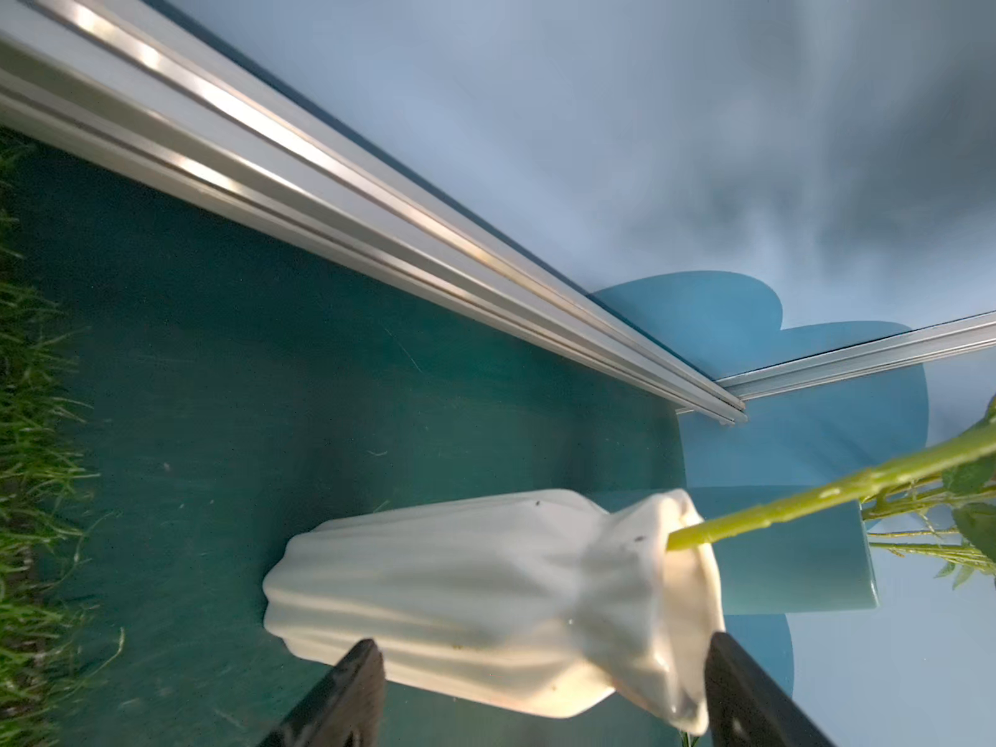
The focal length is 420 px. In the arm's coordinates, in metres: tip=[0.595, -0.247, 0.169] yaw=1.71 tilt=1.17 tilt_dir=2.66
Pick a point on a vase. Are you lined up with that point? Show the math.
Vase: pixel (490, 582)
Spot straight below the gripper: (510, 637)
Offset right in the image ≈ 0.002 m
Offset up in the image ≈ 0.012 m
Image right, in the arm's axes = (cos(yaw), sin(yaw)) = (cos(1.71), sin(1.71)) = (-0.139, 0.990)
Image up, in the arm's axes = (-sin(yaw), cos(yaw)) = (-0.990, -0.139)
Move = offset right × image right + offset up × image up = 0.002 × (-0.139, 0.990) + 0.012 × (-0.990, -0.139) = (-0.012, 0.000) m
Goal = tip + move = (0.595, -0.247) + (-0.012, 0.000) = (0.583, -0.247) m
Distance to move = √((-0.012)² + 0.000²) = 0.012 m
Lined up (within 0.02 m)? 0.012 < 0.02, so yes
